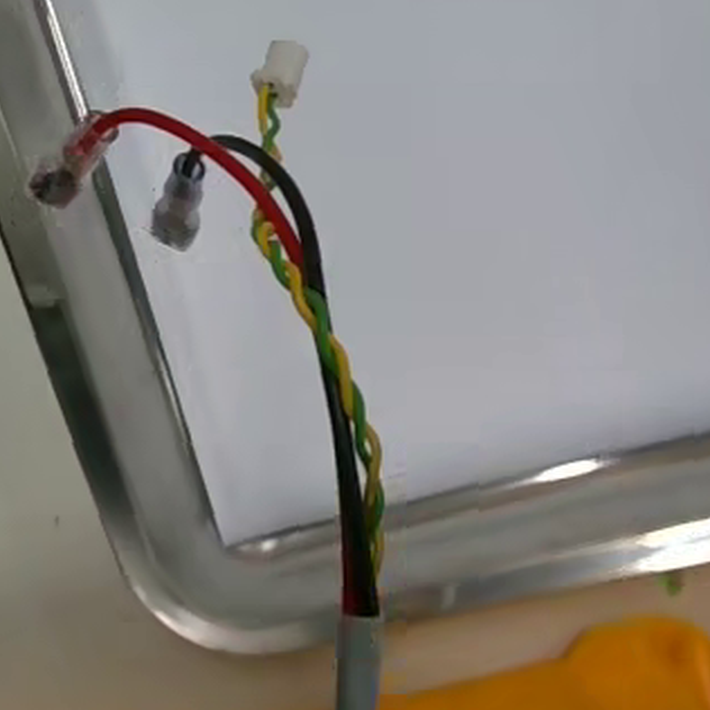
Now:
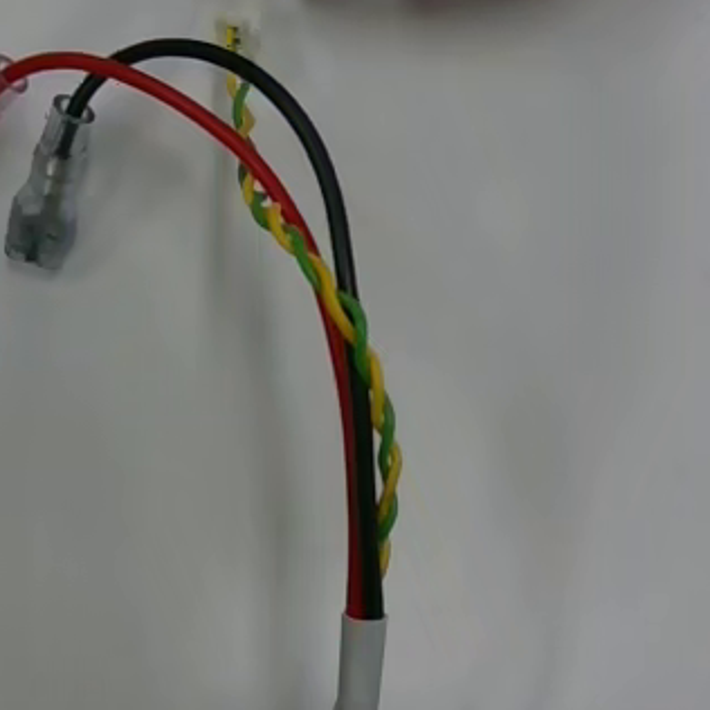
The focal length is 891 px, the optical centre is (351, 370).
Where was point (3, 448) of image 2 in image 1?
[163, 135]
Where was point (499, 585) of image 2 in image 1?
[430, 108]
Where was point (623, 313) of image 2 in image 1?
out of view
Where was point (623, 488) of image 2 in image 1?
[470, 29]
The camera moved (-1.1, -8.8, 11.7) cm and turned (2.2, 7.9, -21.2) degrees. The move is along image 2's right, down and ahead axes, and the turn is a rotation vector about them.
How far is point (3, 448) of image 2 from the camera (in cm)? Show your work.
In image 1: (163, 135)
Lens distortion: small
With the camera's turn undone = (163, 135) rotated by (-2.2, -7.9, 21.2) degrees = (131, 88)
Shift in y = 88 - 448 = -360 px
Pixels from centre = 88 - 370 = -282 px
Depth = (focal length * move down - pixels from centre * move ahead) / shift = (891 * (-8.8) - (-282) * 11.7) / (-360) = (-7840.8 - (-3299.4)) / (-360) = -4541.4 / (-360) = 12.6 cm
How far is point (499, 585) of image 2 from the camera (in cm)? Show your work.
In image 1: (430, 108)
Lens distortion: small
With the camera's turn undone = (430, 108) rotated by (-2.2, -7.9, 21.2) degrees = (391, 169)
Shift in y = 169 - 585 = -416 px
Pixels from centre = 169 - 370 = -201 px
Depth = (focal length * move down - pixels from centre * move ahead) / shift = (891 * (-8.8) - (-201) * 11.7) / (-416) = (-7840.8 - (-2351.7)) / (-416) = -5489.1 / (-416) = 13.2 cm
